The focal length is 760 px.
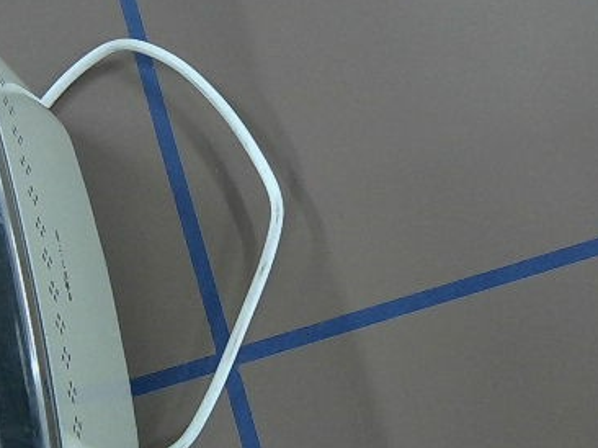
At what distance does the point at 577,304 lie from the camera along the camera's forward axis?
0.465 m

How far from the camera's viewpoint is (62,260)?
1.107ft

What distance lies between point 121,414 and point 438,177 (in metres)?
0.233

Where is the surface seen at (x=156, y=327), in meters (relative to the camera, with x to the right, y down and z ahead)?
(-0.086, 0.062, 0.456)

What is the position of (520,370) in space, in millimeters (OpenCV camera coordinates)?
(131, 87, 458)

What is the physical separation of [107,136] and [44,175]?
130mm

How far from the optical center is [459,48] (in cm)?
48.7

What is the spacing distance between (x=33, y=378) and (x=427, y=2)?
34.6 cm

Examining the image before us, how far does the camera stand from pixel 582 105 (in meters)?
0.483

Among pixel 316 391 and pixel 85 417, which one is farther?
pixel 316 391

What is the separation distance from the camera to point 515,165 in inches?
18.74

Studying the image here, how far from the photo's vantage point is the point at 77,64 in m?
0.474

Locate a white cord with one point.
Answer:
(262, 270)

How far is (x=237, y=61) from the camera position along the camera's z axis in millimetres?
481

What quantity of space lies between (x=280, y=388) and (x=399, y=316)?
0.273 ft

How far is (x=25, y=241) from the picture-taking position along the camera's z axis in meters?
0.286

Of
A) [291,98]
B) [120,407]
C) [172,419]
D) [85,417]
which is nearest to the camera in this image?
[85,417]

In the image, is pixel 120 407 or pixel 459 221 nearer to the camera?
pixel 120 407
